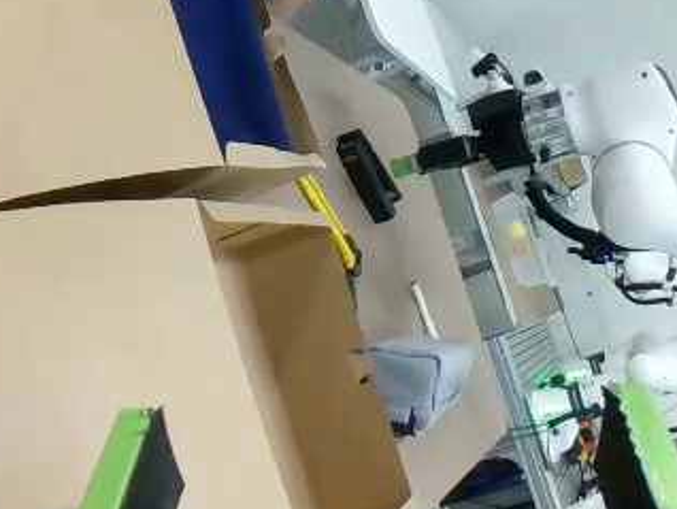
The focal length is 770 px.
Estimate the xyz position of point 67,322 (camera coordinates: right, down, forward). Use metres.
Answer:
(-0.123, 0.032, 0.337)

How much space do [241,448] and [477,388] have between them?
30.60 inches

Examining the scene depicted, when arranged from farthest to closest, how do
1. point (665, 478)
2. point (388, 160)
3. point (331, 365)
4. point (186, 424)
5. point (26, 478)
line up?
point (388, 160)
point (331, 365)
point (186, 424)
point (26, 478)
point (665, 478)

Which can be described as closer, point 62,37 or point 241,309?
point 62,37

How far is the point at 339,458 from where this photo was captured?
0.598 meters

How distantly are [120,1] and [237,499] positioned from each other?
28.6 cm

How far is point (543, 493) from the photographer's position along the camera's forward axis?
6.504 ft

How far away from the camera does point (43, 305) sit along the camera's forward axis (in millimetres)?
330

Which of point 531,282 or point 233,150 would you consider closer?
point 233,150

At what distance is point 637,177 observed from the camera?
775 mm

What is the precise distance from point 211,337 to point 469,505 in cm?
203.9

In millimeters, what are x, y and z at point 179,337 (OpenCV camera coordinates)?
(-81, 43, 389)

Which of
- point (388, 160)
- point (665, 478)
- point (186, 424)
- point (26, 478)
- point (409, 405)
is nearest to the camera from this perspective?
point (665, 478)

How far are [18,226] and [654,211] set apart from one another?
643mm

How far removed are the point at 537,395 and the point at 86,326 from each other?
6.248 feet

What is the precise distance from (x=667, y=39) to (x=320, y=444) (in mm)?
3439

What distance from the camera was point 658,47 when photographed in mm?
3418

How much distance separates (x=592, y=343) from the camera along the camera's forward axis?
131.41 inches

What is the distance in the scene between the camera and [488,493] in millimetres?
2254

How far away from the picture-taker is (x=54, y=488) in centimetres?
30.4

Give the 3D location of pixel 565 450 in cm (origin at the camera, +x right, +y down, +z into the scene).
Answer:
(64.4, 57.0, 211.1)

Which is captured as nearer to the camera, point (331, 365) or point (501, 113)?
point (331, 365)

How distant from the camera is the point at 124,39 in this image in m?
0.419
